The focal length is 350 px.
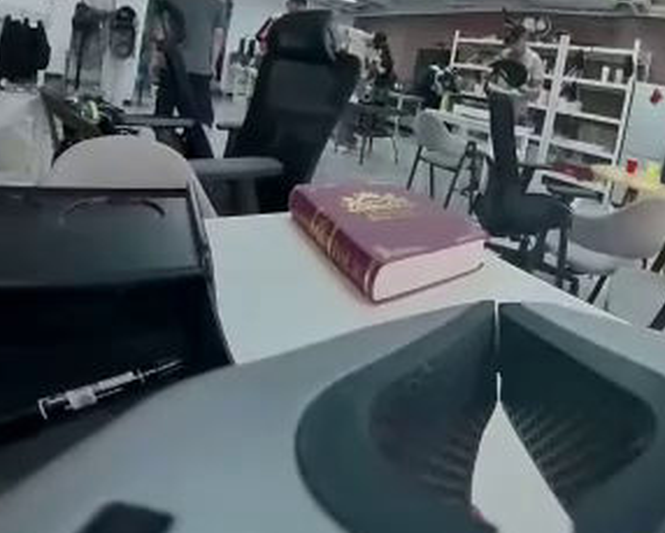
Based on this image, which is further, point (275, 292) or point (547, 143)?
point (547, 143)

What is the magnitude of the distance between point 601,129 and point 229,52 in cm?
549.3

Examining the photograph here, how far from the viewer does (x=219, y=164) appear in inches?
30.51

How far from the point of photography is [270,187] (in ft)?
3.57

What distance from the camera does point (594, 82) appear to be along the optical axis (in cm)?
279.8

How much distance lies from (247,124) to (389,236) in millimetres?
1032

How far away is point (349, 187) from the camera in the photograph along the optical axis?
19.66 inches

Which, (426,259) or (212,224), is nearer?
(426,259)

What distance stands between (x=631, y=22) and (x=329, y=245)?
4.80 m

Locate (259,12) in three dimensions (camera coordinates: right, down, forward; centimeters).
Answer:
(-143.9, -365.1, 475.3)

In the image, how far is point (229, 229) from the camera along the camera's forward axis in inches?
17.93

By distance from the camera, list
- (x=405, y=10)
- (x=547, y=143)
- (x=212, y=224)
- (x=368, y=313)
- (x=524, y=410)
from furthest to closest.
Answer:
1. (x=405, y=10)
2. (x=547, y=143)
3. (x=212, y=224)
4. (x=368, y=313)
5. (x=524, y=410)

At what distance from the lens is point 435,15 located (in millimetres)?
4142

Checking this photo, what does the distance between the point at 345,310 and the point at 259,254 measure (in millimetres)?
127

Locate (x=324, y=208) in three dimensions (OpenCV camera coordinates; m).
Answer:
(-0.011, -0.066, 0.425)

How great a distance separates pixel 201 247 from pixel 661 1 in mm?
5003

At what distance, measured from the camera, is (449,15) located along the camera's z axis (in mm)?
4017

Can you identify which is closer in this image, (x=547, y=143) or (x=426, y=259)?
(x=426, y=259)

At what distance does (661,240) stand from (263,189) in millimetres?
1346

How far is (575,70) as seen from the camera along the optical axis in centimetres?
297.8

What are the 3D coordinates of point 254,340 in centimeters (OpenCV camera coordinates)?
(-5.9, 5.6, 29.7)

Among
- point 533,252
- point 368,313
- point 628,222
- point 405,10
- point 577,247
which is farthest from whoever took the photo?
point 405,10

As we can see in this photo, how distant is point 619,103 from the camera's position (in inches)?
105.87
